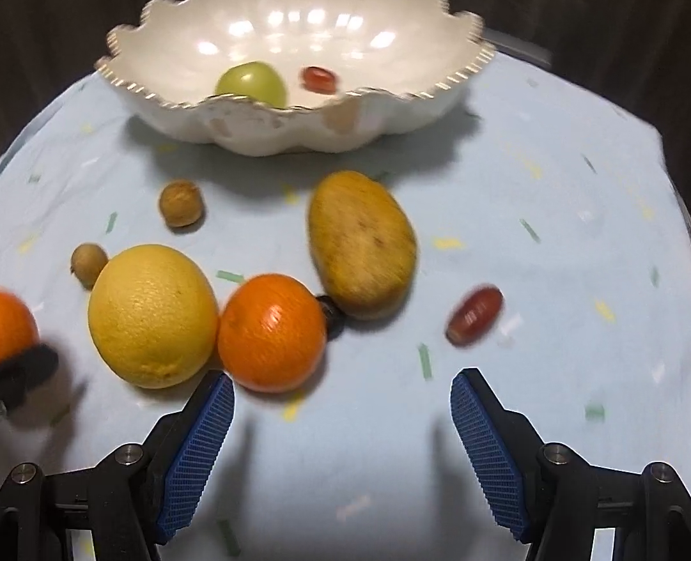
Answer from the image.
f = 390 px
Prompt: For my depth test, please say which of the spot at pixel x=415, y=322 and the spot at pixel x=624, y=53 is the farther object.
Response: The spot at pixel x=624, y=53

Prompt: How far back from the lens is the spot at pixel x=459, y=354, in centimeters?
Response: Around 17.2 centimeters

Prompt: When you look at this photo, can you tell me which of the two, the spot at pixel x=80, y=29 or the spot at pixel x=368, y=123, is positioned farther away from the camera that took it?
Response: The spot at pixel x=80, y=29

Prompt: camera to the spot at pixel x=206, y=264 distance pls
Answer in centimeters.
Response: Around 19.3 centimeters

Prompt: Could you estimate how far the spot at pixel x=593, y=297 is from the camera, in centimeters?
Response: Around 19.0 centimeters

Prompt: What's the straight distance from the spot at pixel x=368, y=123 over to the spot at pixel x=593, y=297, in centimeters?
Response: Around 15.5 centimeters

